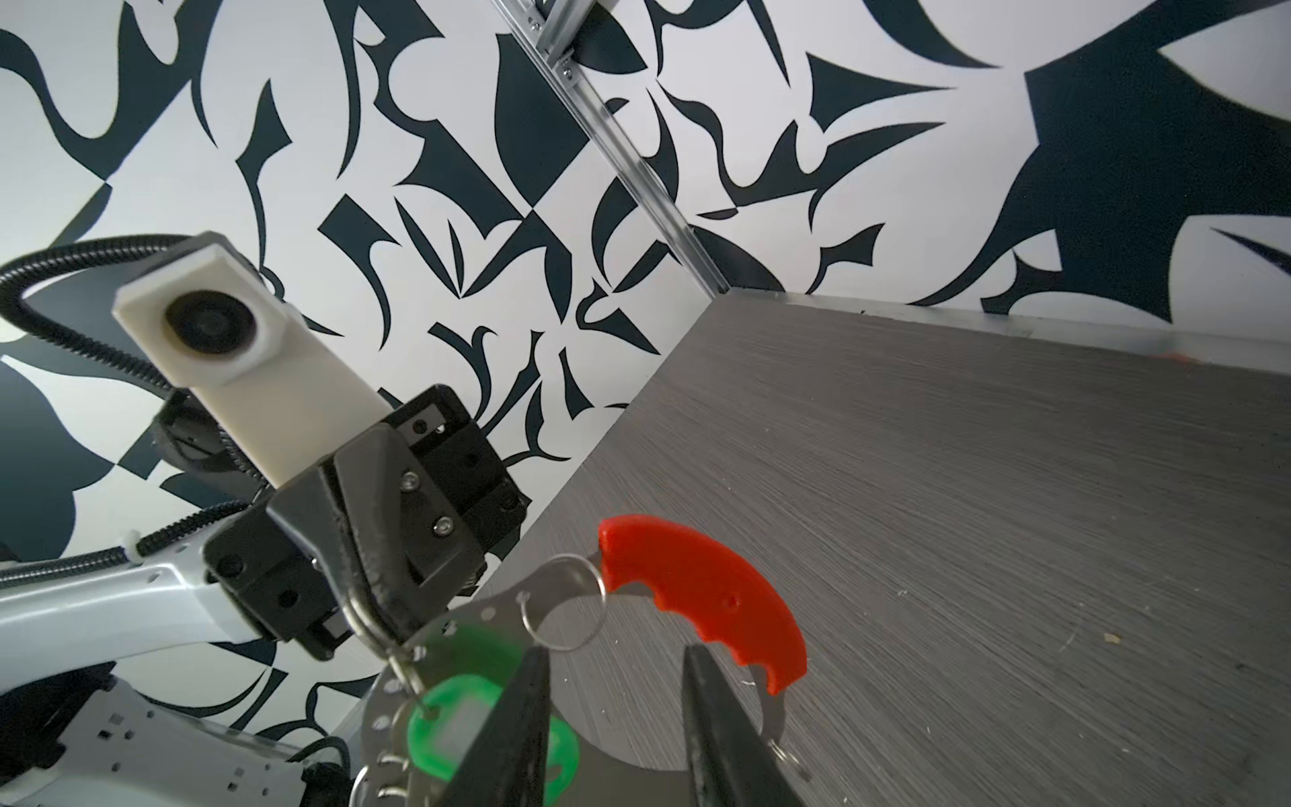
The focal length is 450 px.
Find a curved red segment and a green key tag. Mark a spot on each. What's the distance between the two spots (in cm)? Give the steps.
Curved red segment: at (699, 593), depth ≈ 11.8 cm
Green key tag: at (447, 741), depth ≈ 10.2 cm
Difference across the image ≈ 6.5 cm
Depth difference = 11.8 - 10.2 = 1.6 cm
Total distance = √(difference across the image² + depth difference²) = √(6.5² + 1.6²) = 6.7 cm
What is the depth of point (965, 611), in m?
0.282
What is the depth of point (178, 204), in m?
0.509
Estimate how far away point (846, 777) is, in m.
0.274
